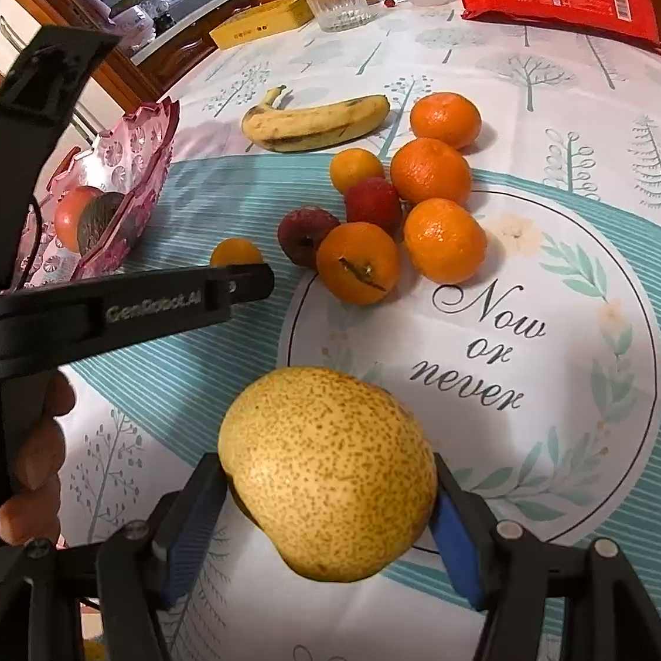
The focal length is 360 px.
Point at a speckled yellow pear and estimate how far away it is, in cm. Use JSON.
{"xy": [327, 472], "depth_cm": 8.0}
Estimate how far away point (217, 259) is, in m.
0.190
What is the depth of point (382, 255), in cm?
15.4
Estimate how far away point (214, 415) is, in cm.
19.4
